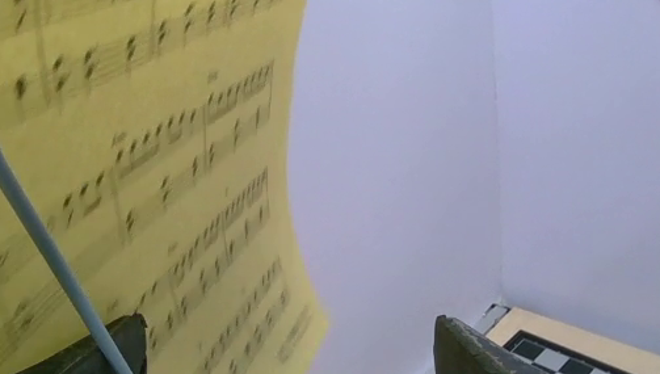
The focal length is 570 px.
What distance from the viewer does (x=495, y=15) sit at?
80.4 centimetres

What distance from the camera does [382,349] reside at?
74.6cm

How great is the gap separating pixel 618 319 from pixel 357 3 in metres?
0.600

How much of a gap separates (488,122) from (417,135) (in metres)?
0.169

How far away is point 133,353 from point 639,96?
731 millimetres

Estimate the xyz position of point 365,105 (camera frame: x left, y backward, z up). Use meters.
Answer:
(-0.039, -0.649, 0.091)

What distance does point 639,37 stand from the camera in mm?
684

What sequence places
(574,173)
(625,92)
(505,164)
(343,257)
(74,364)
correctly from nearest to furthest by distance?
(74,364), (343,257), (625,92), (574,173), (505,164)

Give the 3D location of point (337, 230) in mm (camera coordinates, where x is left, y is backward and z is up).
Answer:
(-8, -650, -51)

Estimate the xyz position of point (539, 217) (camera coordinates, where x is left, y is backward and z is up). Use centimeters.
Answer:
(-32.1, -86.8, -4.7)

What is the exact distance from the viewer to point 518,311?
0.921 m

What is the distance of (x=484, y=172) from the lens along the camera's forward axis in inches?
33.73

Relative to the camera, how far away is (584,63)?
74.0cm

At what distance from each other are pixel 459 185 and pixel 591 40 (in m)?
0.246

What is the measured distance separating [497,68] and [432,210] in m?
0.231

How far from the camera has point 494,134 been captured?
0.859 metres

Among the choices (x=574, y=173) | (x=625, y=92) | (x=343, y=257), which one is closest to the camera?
(x=343, y=257)

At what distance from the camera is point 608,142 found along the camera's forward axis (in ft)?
2.470

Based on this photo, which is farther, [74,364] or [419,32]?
[419,32]

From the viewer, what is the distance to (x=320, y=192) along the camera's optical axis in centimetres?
62.3

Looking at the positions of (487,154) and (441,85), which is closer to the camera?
(441,85)

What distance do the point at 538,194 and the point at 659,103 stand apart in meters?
0.214

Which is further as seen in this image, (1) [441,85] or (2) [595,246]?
(2) [595,246]
